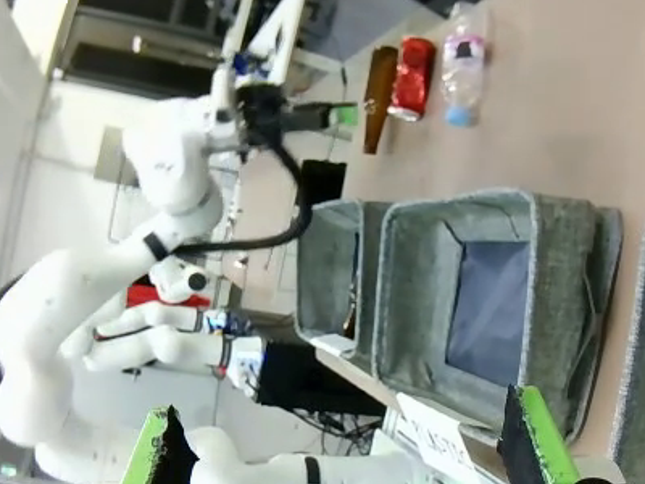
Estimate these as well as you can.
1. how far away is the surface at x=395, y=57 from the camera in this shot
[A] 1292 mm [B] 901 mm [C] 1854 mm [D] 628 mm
[B] 901 mm
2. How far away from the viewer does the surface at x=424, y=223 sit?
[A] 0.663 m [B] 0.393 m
[A] 0.663 m
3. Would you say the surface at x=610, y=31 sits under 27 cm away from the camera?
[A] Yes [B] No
[B] No
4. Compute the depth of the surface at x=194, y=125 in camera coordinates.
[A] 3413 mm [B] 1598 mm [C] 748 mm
[C] 748 mm
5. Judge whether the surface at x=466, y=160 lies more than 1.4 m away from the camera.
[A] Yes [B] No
[B] No
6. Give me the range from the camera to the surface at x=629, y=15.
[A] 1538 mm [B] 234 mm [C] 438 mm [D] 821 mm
[C] 438 mm
